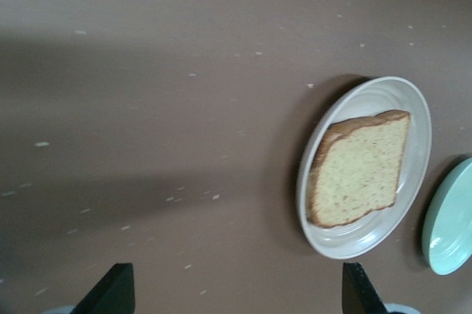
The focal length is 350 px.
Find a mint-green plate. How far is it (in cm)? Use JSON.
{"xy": [462, 207], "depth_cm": 57.0}
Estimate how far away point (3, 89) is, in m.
0.191
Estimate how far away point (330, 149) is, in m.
0.316
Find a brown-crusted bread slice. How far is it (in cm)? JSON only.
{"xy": [354, 173], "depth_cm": 35.7}
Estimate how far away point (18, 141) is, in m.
0.201
